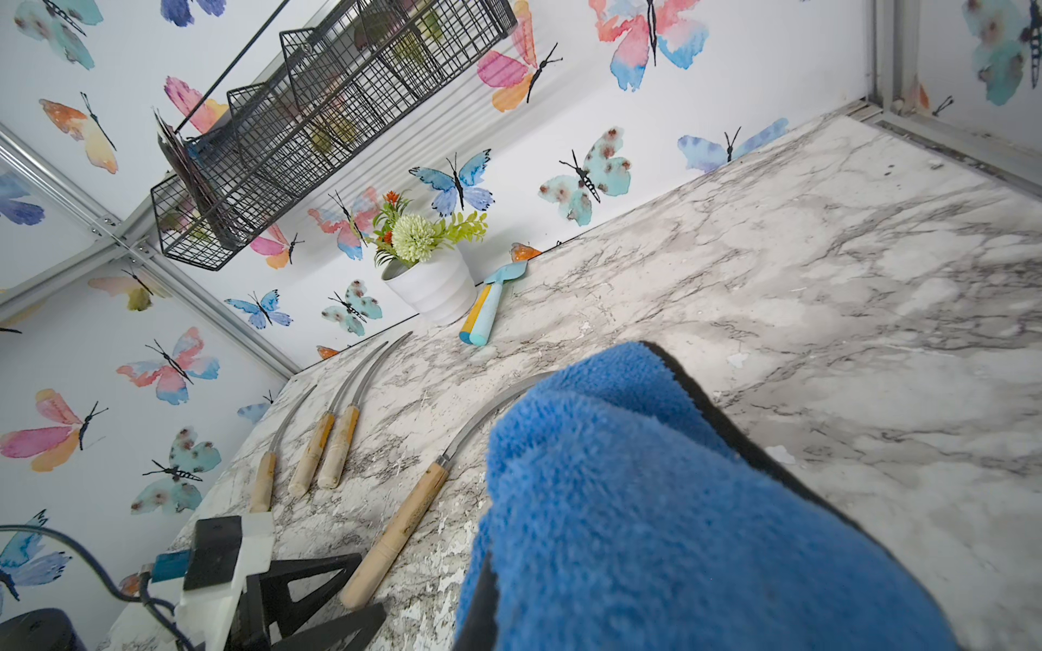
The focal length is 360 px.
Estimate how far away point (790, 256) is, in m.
0.334
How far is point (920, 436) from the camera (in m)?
0.203
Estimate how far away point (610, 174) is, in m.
0.563
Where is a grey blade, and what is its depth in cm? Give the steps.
Position in the image: (475, 419)
Opposite edges: (442, 454), (536, 373)
Size in pixels = sqrt((536 - 442)**2 + (454 - 373)**2) = 124 px
Real size ~ 13.1 cm
Distance from the camera = focal length * real size / size in pixels = 360 * 13.1 / 124 = 38.0 cm
